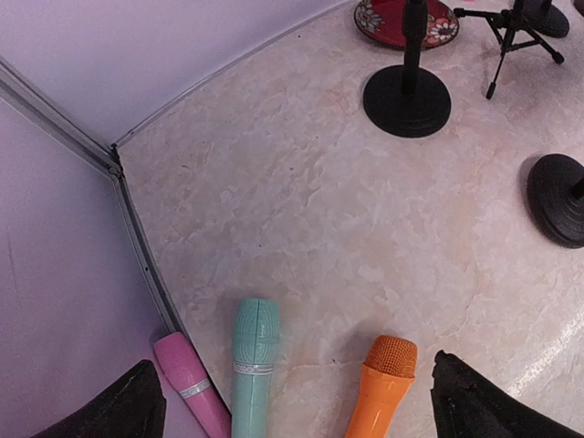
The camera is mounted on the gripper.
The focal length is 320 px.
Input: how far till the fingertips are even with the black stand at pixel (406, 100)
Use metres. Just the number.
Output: 0.309
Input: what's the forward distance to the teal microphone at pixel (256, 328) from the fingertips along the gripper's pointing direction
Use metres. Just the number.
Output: 0.141
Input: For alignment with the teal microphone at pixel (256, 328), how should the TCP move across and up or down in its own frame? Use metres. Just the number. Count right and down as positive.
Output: (-0.032, 0.119)
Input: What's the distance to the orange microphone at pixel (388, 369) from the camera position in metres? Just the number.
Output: 0.233
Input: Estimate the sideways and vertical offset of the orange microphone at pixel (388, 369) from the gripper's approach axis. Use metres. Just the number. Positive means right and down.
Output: (0.076, 0.123)
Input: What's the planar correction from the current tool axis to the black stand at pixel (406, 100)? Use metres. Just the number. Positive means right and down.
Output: (0.133, -0.060)
